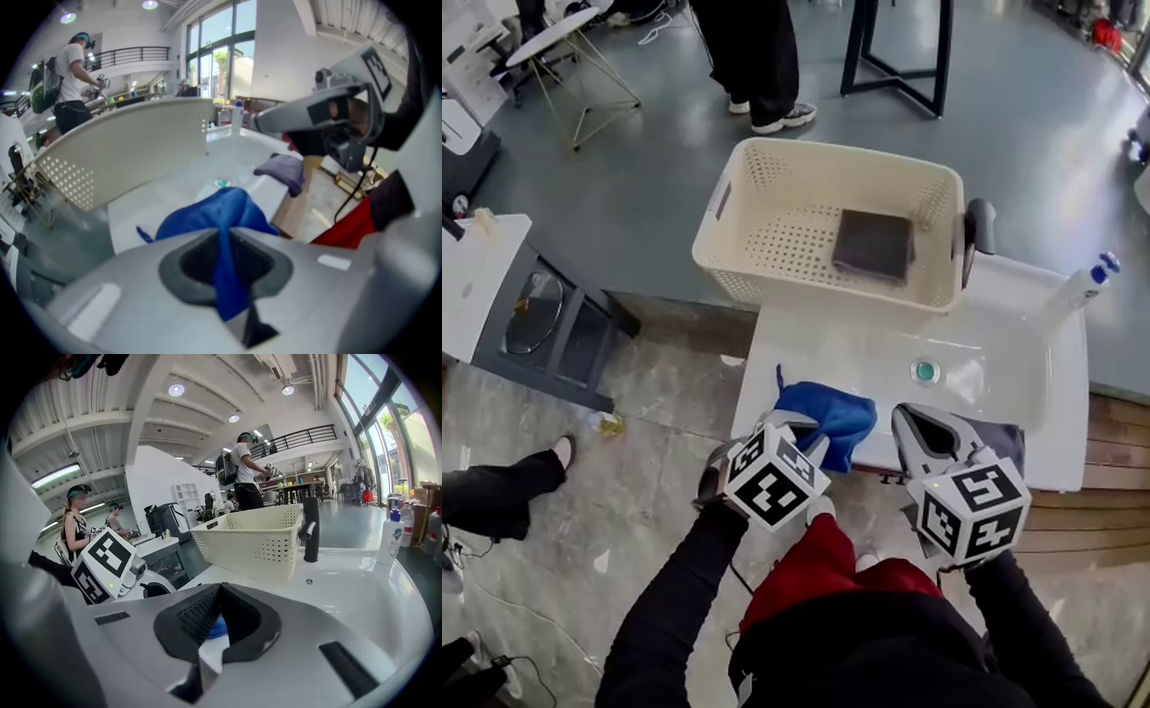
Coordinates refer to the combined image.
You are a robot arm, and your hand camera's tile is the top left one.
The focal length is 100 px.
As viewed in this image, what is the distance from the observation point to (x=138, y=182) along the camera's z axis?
0.177m

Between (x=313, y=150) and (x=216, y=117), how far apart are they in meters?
2.529

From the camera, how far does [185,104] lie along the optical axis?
0.512ft

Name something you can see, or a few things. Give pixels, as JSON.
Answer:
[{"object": "blue towel", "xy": [224, 266]}]

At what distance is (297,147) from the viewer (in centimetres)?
12.8

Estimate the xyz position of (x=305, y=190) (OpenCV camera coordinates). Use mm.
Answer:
(1144, 167, 1188)

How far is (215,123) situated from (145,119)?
255.4 cm

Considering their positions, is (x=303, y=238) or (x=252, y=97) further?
(x=252, y=97)

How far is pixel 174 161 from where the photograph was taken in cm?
21.9

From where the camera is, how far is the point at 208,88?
3.033 m

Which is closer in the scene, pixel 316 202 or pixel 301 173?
pixel 301 173

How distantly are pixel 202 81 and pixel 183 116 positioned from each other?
14.906 ft

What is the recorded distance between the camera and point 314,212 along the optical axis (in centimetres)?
95.5

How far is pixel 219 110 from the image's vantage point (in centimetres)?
207.8

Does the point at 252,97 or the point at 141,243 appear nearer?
the point at 141,243

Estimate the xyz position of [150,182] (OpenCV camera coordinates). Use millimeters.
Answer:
(-153, 10, 199)

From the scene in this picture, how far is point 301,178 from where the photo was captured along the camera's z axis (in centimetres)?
23.7
